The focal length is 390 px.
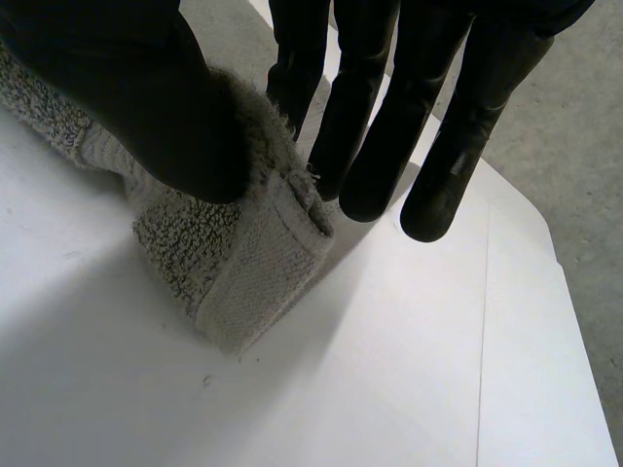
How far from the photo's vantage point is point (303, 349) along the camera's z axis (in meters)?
0.18

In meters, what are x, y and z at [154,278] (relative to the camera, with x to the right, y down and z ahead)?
(-0.065, 0.020, 0.161)

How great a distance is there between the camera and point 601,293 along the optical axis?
0.65m

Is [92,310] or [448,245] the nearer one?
[92,310]

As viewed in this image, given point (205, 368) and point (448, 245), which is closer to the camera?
point (205, 368)

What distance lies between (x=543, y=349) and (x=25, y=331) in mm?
346

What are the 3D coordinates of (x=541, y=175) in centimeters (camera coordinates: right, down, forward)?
(37.4, -8.8, 60.9)

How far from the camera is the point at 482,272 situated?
1.104 feet

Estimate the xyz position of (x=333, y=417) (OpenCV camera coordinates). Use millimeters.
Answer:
(11, 82, 166)

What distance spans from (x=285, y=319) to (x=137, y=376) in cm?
7.2

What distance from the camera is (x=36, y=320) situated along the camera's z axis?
12.8 cm

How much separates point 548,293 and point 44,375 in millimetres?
428

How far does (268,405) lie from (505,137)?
60.0 centimetres

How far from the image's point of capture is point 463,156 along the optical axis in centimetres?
11.3

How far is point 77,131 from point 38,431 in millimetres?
111

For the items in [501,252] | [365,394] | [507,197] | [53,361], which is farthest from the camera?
[507,197]

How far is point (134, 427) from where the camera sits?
12.5 centimetres

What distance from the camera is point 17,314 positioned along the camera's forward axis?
126 millimetres

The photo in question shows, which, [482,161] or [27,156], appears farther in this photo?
[482,161]

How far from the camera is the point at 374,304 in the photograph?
9.06 inches

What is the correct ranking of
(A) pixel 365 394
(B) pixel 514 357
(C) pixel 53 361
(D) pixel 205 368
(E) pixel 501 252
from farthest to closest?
(E) pixel 501 252 → (B) pixel 514 357 → (A) pixel 365 394 → (D) pixel 205 368 → (C) pixel 53 361

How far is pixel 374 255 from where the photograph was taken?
262 millimetres

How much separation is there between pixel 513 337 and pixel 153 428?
0.27 metres
